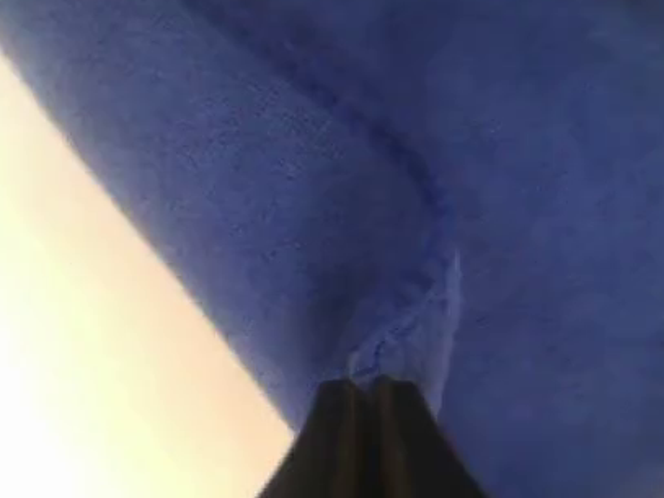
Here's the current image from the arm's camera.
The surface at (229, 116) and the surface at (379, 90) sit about 3.2 cm from each other.
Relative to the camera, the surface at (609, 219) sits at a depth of 17.7 cm.
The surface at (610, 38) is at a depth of 17.2 cm.
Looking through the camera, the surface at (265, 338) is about 16.0 cm away.
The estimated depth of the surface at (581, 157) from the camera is 17.4 cm.
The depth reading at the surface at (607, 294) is 17.9 cm.
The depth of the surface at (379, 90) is 16.4 cm.
